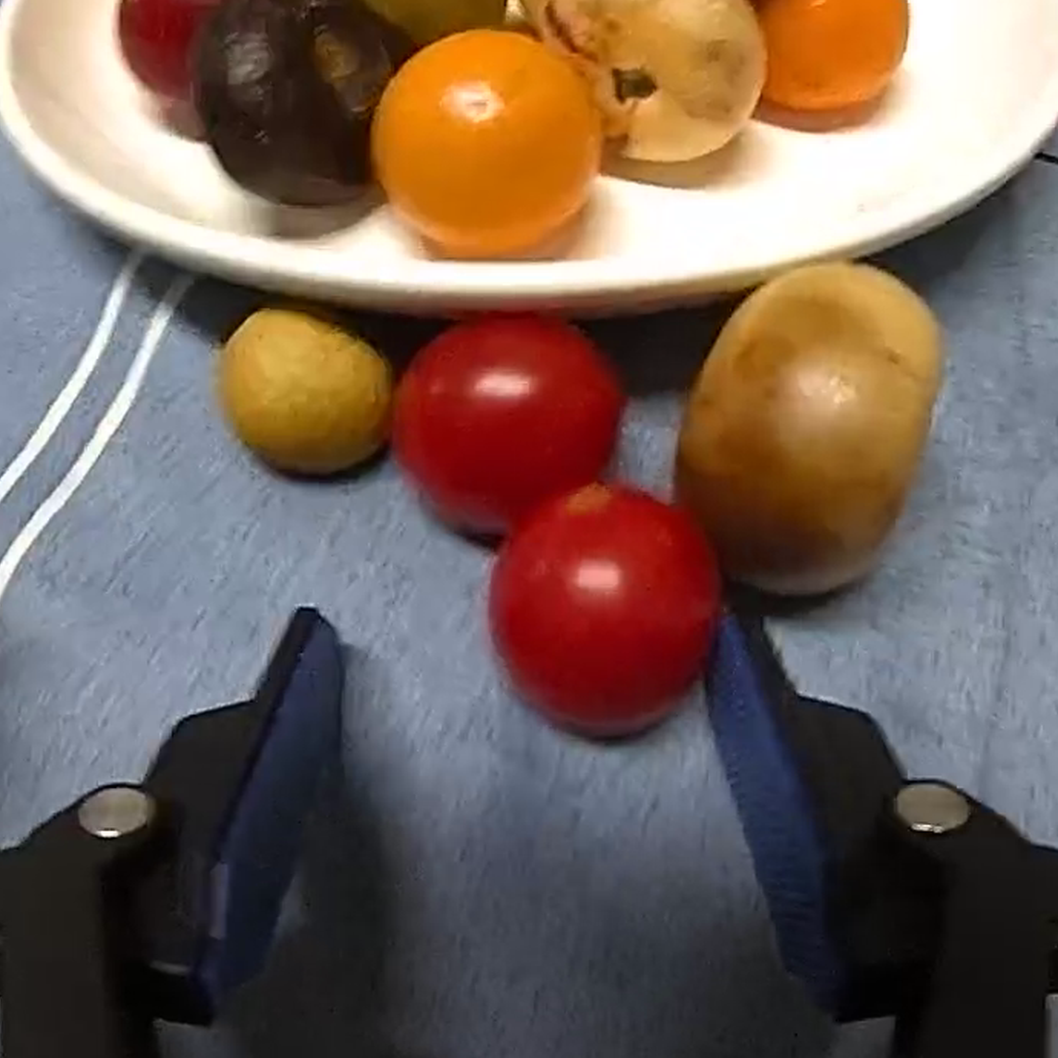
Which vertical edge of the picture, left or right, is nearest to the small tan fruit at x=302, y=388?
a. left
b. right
a

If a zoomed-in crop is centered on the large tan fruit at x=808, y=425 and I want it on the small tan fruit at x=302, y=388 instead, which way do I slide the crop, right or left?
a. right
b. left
b

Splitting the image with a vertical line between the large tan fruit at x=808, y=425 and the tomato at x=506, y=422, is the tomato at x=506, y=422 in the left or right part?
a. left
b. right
a

